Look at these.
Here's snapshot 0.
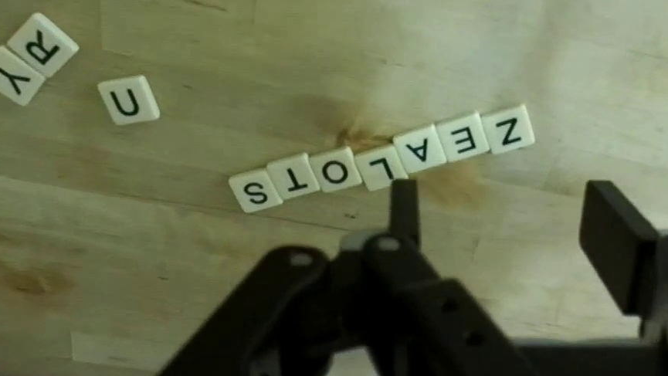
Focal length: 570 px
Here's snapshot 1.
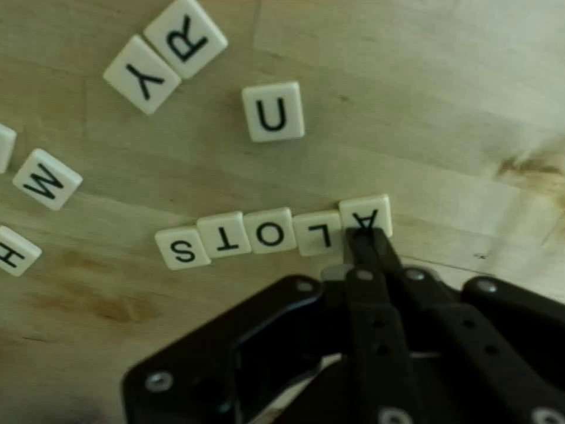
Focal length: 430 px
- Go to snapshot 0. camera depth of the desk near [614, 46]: 21 cm.
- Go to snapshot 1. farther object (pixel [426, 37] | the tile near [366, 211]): The tile near [366, 211].
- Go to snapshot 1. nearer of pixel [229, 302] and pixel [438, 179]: Pixel [438, 179].
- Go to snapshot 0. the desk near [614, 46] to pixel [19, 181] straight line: 26 cm.
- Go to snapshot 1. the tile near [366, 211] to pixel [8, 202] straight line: 14 cm.
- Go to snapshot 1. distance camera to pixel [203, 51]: 13 cm.
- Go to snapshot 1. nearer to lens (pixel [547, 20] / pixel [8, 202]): Pixel [547, 20].
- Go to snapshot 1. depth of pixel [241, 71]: 14 cm.
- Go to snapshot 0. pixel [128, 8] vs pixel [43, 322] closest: Pixel [128, 8].
